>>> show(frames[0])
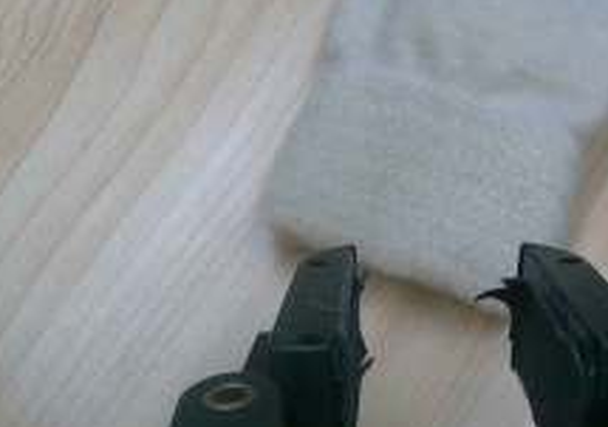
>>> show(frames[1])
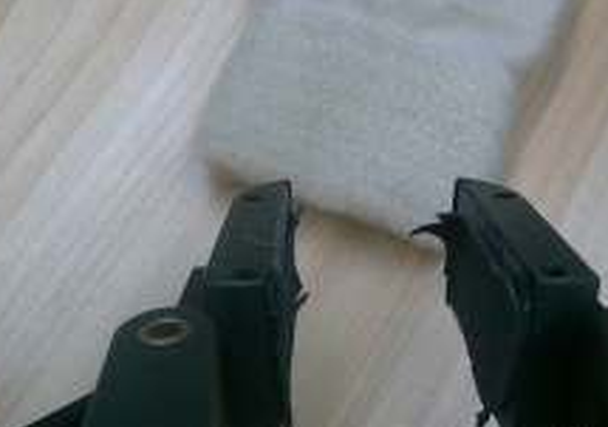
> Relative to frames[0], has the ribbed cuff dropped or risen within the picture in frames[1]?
risen
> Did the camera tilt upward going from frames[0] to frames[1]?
no
